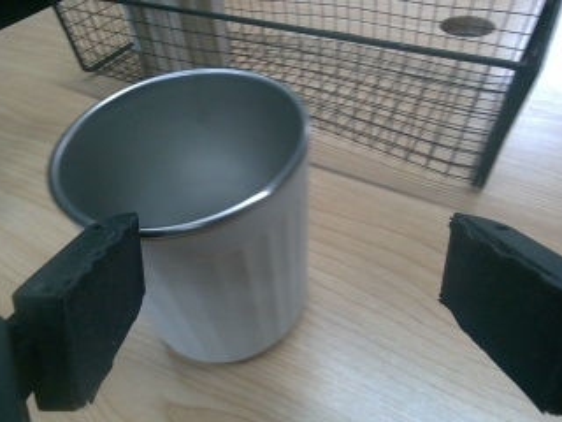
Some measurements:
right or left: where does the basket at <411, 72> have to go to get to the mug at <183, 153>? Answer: left
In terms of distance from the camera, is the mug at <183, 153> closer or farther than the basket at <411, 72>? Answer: closer
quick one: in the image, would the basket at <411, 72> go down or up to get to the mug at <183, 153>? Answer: down
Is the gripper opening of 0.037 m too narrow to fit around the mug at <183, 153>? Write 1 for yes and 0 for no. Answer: 1
